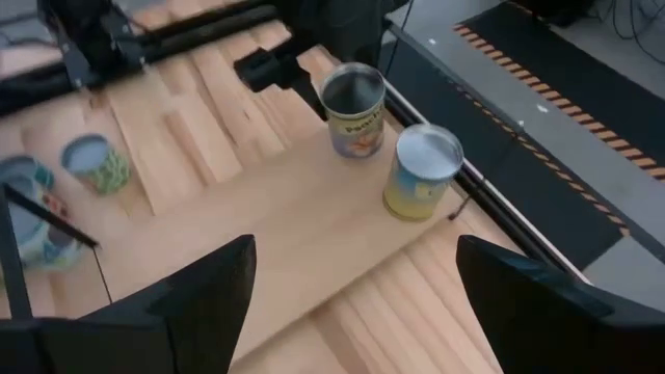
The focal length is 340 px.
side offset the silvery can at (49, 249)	left: 33.2 centimetres
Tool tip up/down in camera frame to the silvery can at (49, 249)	down
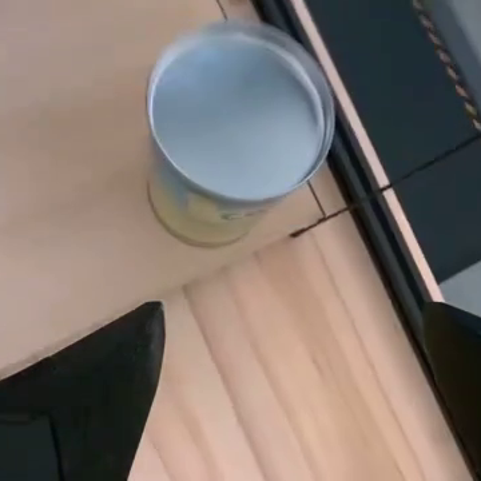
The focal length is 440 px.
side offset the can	left: 1.7 centimetres
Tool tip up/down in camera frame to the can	up
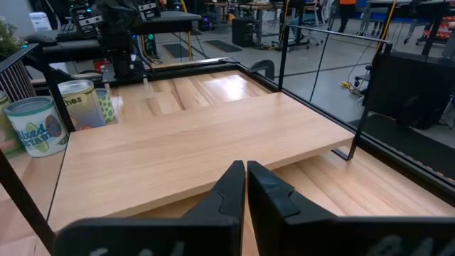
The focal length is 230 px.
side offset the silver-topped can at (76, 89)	left: 26.5 centimetres
